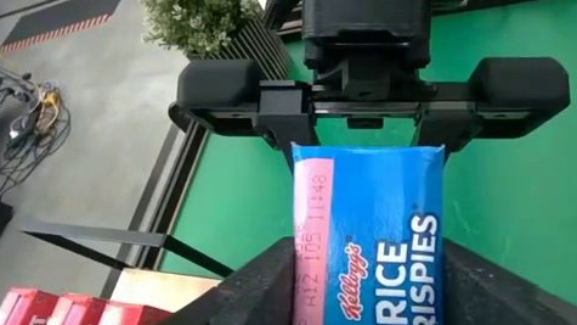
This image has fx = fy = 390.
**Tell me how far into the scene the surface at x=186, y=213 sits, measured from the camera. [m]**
I'd say 0.586 m.

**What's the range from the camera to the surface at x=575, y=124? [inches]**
About 15.4 in.

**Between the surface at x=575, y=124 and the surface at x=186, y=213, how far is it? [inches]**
It comes to 19.9 in.

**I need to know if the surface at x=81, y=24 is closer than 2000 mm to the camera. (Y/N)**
N.

